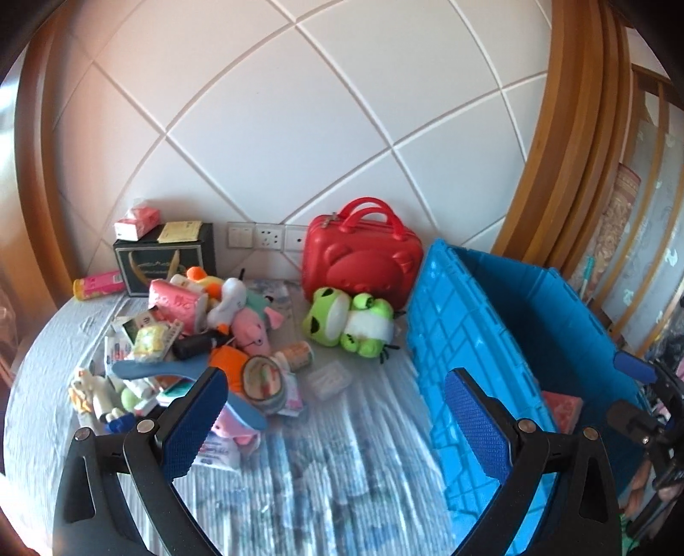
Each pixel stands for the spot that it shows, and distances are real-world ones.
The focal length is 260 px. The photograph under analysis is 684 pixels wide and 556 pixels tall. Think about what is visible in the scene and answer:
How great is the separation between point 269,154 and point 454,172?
52.6cm

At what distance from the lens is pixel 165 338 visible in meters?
0.368

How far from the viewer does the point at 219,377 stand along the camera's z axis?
0.336 feet

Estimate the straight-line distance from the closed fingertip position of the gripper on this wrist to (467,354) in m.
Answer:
0.293

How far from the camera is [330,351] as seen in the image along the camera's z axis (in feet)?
2.033

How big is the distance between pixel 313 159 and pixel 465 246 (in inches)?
23.43

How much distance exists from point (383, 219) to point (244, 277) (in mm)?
455

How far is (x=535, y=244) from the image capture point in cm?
71.4

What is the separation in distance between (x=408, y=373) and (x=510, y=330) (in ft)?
1.170

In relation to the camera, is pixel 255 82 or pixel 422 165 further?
pixel 422 165

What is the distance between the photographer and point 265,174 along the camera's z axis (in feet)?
2.022

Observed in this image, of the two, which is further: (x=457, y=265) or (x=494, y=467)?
(x=457, y=265)

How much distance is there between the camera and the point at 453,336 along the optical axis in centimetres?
39.1

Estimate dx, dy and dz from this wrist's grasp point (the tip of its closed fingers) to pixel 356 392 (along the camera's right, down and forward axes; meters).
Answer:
(0.040, 0.181, 0.415)

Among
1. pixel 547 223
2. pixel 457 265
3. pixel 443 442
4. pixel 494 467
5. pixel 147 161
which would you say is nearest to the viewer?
pixel 494 467

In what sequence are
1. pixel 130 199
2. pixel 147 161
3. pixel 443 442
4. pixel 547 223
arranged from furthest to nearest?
pixel 547 223 → pixel 130 199 → pixel 147 161 → pixel 443 442

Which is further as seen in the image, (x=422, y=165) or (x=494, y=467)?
(x=422, y=165)

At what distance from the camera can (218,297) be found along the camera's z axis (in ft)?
1.741

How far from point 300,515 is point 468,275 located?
0.493m

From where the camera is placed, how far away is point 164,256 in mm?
565

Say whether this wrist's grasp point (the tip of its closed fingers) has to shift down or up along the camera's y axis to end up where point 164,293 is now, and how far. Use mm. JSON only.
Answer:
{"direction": "up", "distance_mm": 34}

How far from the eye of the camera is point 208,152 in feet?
1.791

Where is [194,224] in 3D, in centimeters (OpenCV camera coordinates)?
(-38.0, -18.2, 61.1)

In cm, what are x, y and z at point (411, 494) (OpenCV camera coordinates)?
(13.8, 37.5, 37.4)

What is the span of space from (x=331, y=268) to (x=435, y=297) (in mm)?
262

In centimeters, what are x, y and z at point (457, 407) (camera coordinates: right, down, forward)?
(5.1, 4.9, 9.8)

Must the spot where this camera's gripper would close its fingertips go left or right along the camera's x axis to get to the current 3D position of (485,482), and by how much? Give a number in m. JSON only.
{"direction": "right", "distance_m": 0.199}
